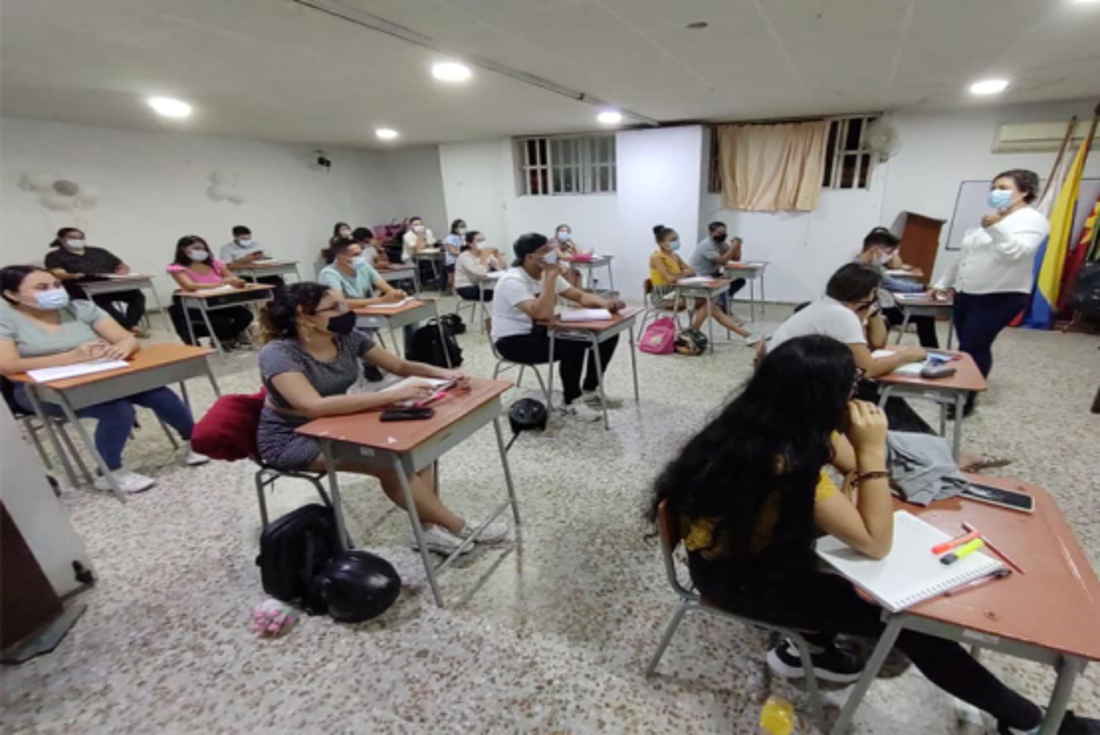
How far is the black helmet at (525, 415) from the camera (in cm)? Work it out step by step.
Opposite edges: (507, 415), (548, 415)
Physical size across the line of sight ≈ 25.3 cm
Size in pixels = 548 - 507 = 41 px
Focal length ≈ 500 px
Distance from the camera = focal length × physical size / size in pixels = 500 × 25.3 / 41 = 308.5 cm
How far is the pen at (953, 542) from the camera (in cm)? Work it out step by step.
Opposite edges: (932, 552), (979, 533)
Physical size across the line of sight ≈ 10.9 cm
Size in pixels = √((979 - 932)² + (552 - 533)²) = 51 px
Distance from the camera = focal length × physical size / size in pixels = 500 × 10.9 / 51 = 106.9 cm
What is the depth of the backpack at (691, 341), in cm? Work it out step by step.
Opposite edges: (674, 342), (708, 342)
Physical size across the line of sight ≈ 31.3 cm
Size in pixels = 708 - 674 = 34 px
Distance from the camera = focal length × physical size / size in pixels = 500 × 31.3 / 34 = 460.3 cm
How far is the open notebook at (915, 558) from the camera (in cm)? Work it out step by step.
Opposite edges: (816, 544), (1005, 569)
Physical size across the line of sight ≈ 38.9 cm
Size in pixels = √((1005 - 816)² + (569 - 544)²) = 191 px
Distance from the camera = focal length × physical size / size in pixels = 500 × 38.9 / 191 = 101.8 cm
